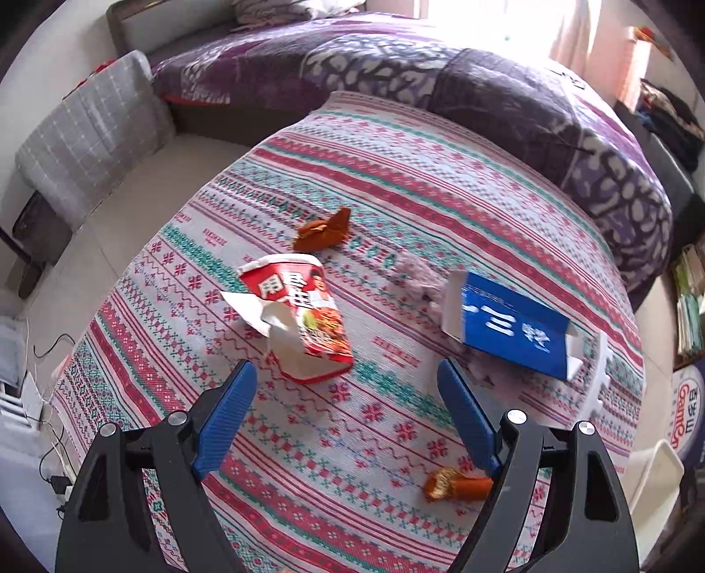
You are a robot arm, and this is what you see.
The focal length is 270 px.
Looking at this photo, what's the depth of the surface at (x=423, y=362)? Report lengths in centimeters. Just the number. 19.5
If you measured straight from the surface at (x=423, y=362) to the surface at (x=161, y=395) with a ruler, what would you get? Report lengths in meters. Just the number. 0.223
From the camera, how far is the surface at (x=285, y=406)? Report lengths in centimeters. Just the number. 18.2
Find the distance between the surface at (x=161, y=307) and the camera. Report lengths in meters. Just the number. 0.220
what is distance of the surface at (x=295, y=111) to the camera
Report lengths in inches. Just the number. 19.9
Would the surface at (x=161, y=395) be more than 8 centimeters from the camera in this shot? Yes.
